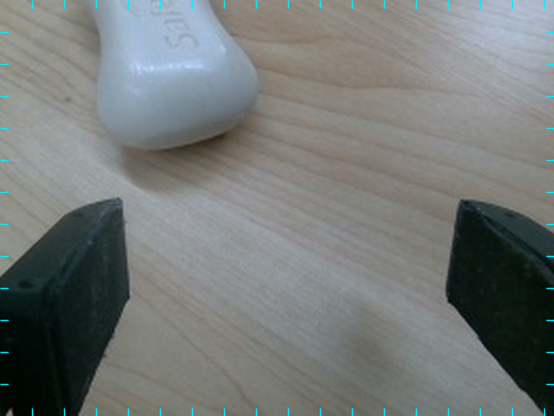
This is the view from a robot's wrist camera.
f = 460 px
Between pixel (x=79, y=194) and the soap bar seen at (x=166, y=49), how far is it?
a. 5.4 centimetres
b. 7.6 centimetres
a. 5.4 centimetres

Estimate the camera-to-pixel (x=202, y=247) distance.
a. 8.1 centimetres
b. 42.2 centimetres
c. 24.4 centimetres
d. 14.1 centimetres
d. 14.1 centimetres

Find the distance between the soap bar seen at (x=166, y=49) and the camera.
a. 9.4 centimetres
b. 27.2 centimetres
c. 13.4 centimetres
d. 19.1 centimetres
c. 13.4 centimetres

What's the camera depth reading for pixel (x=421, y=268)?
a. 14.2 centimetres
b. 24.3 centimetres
a. 14.2 centimetres

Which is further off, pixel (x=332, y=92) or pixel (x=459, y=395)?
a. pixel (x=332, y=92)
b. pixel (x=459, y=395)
a. pixel (x=332, y=92)

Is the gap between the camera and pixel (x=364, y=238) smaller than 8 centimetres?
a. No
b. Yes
a. No

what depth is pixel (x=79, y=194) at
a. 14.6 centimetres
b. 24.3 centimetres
a. 14.6 centimetres

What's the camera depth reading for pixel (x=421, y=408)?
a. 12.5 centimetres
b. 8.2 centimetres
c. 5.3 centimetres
a. 12.5 centimetres

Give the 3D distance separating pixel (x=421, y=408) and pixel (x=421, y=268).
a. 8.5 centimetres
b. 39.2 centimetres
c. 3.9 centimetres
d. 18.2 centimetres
c. 3.9 centimetres

